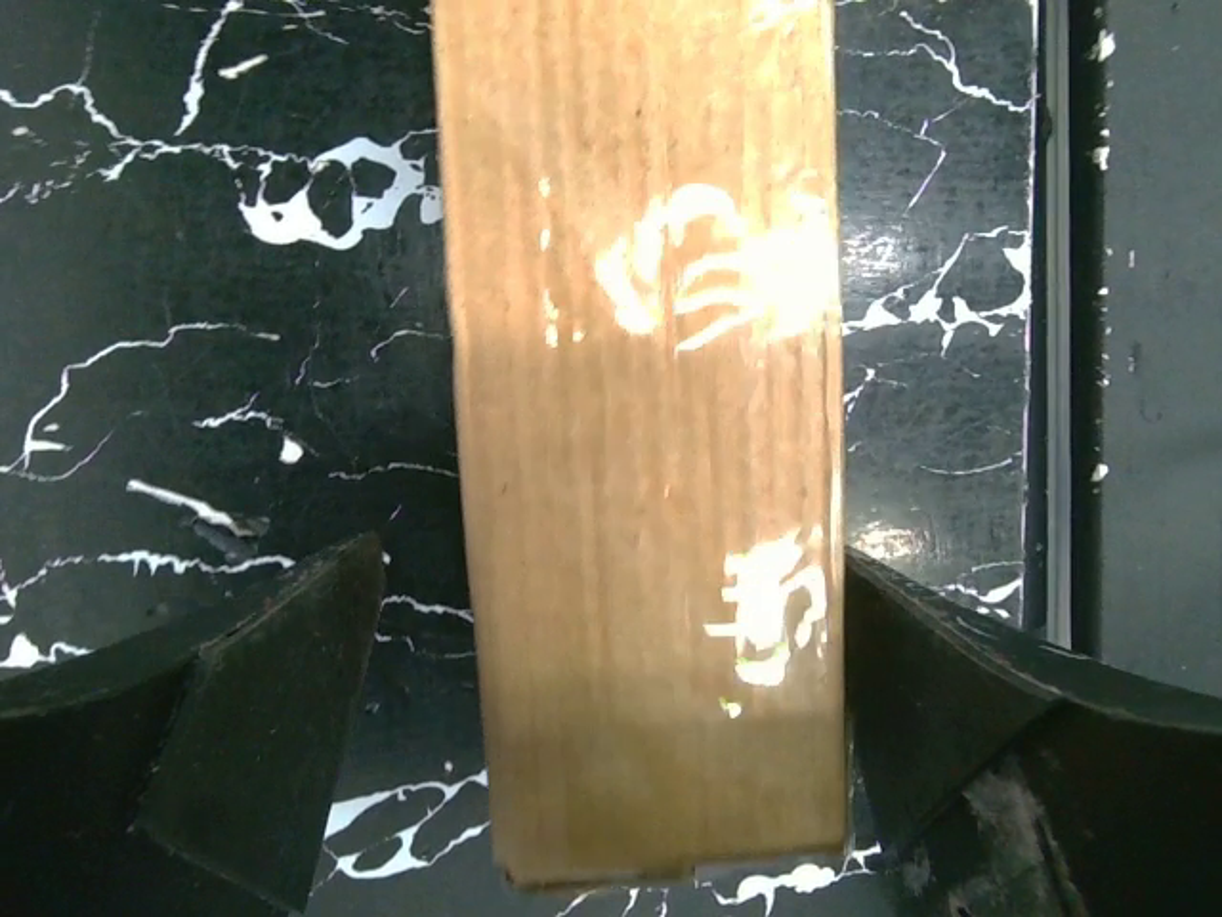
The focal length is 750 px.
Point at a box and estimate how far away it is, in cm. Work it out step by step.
Location: (638, 148)
Opposite edges: (459, 445), (841, 435)
Size in pixels = √((841 − 459)² + (445 − 435)²) = 382 px
True size ≈ 5.1 cm
Depth = focal length × true size / size in pixels = 750 × 5.1 / 382 = 10.0 cm
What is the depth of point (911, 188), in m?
0.194
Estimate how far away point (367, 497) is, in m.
0.188
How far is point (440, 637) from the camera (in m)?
0.194
